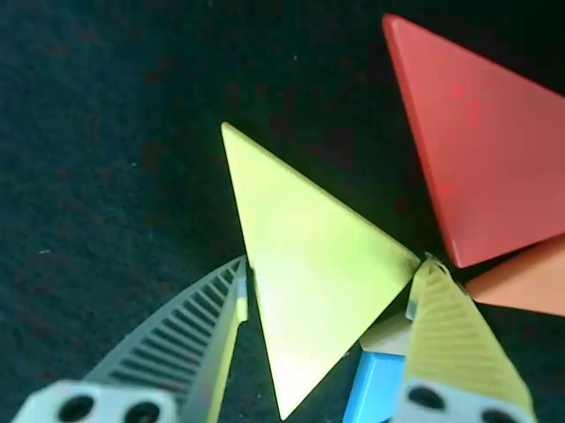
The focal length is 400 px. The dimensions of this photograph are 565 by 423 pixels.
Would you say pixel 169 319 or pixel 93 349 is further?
pixel 93 349

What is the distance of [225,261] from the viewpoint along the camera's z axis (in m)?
0.111

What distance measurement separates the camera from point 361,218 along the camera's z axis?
0.346 feet

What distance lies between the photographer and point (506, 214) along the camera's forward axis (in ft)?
0.331

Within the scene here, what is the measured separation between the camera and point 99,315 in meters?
0.118

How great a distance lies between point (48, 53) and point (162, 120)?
27 mm

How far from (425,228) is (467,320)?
0.028 m

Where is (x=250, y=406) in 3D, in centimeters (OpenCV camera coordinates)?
(-0.8, 6.8, 13.6)

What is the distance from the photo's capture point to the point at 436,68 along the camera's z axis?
3.40 inches

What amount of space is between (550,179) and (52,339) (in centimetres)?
14.3

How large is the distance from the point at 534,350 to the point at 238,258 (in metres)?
0.099

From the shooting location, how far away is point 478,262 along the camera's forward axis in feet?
0.349

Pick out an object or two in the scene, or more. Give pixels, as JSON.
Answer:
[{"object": "yellow triangle", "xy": [310, 300]}]

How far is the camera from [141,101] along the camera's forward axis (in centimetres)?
9.1

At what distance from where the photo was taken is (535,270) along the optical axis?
0.105 m

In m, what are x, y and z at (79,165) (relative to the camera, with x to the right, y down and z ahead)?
(-0.047, -0.010, 0.097)

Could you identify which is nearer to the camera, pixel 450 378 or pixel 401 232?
pixel 450 378
